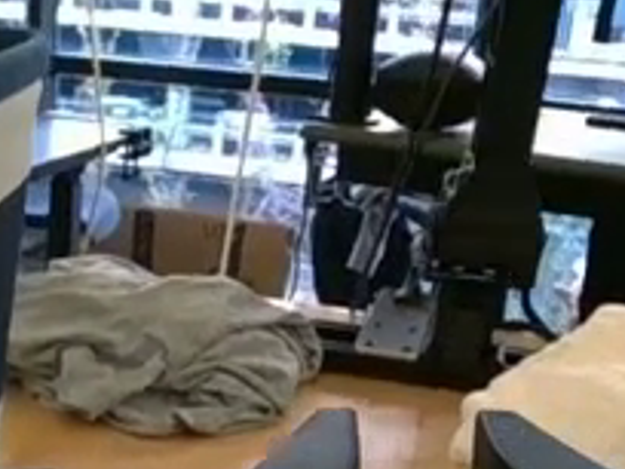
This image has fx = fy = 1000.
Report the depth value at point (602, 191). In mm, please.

~1099 millimetres

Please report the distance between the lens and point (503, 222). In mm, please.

~729 millimetres

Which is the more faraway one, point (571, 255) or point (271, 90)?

Point (271, 90)

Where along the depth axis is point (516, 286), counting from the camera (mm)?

~757 millimetres

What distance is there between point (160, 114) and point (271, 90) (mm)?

~403 millimetres

